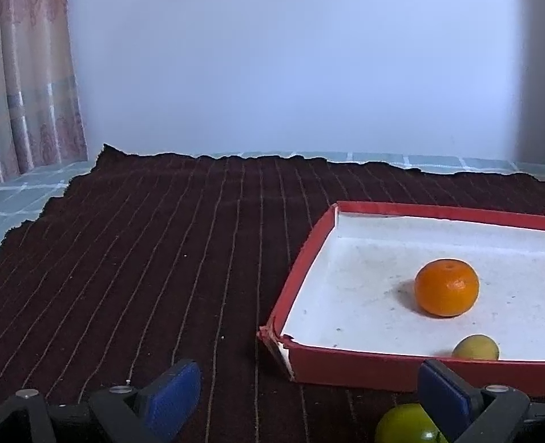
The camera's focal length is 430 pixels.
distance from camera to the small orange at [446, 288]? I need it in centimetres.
Approx. 25.6 cm
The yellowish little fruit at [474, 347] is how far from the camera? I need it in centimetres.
Approx. 19.9 cm
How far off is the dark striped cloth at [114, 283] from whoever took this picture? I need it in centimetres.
Approx. 33.6 cm
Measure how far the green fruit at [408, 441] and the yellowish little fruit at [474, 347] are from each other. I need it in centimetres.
Approx. 7.3 cm
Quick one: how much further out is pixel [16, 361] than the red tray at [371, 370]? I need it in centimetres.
Approx. 4.4 cm
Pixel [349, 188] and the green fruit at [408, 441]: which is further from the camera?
Pixel [349, 188]
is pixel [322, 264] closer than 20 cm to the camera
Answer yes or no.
No
